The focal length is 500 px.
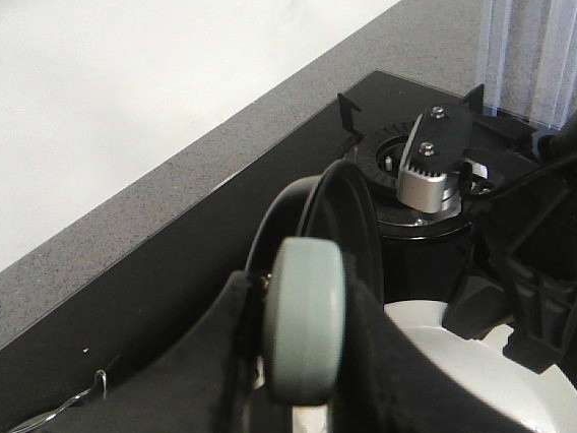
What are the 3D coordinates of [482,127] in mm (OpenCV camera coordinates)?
(107, -49, 273)

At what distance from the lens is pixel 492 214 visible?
0.270 meters

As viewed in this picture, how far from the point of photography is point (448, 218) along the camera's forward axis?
47.6cm

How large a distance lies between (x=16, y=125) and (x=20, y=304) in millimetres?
180

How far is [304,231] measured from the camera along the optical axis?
170 mm

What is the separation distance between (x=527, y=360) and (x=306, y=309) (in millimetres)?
190

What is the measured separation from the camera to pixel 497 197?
26.2 centimetres

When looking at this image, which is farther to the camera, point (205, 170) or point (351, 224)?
point (205, 170)

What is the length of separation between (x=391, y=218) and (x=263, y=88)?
31.3cm

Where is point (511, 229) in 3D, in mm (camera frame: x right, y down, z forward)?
(118, 7, 262)

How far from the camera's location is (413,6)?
2.727 feet

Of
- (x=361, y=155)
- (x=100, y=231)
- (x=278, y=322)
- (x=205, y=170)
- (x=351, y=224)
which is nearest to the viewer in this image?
(x=278, y=322)

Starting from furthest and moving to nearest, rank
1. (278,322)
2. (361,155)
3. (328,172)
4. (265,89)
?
(265,89) > (361,155) > (328,172) > (278,322)

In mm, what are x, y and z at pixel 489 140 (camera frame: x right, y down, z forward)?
(109, -41, 267)

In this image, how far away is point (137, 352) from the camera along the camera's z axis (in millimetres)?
454

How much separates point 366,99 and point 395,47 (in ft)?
0.484

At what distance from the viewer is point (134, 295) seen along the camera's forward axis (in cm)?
50.0

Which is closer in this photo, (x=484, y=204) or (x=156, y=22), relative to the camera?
(x=484, y=204)

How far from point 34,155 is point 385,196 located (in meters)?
0.358

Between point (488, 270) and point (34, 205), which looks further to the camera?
point (34, 205)

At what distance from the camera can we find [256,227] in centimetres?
53.3

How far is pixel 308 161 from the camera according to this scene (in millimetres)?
594

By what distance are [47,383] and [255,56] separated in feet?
1.480
